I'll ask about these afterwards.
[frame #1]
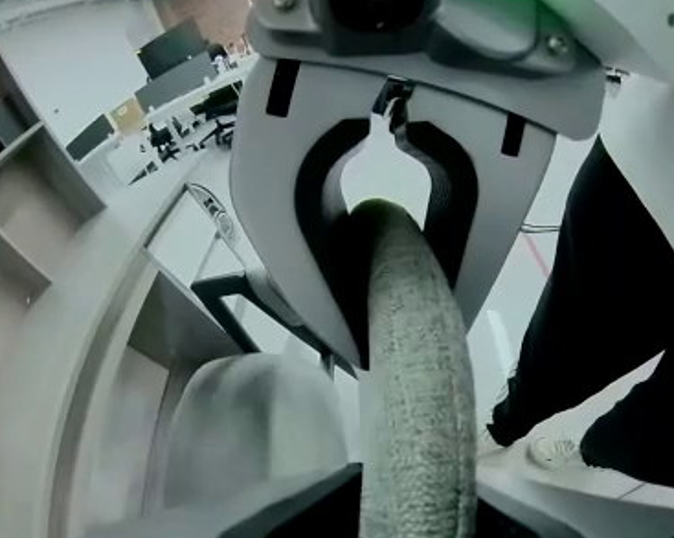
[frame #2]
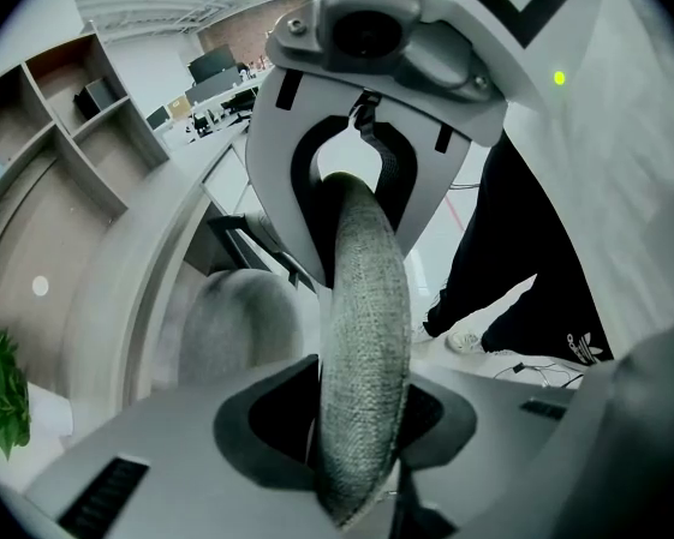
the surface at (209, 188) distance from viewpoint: 37.2 cm.
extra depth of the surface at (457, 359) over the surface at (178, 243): 39.9 cm.
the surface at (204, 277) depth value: 70.0 cm.
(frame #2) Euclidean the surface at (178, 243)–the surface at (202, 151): 31.6 cm.
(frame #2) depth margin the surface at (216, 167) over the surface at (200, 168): 5.1 cm.
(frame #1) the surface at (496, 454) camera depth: 58.7 cm.
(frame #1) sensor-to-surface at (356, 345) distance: 11.1 cm.
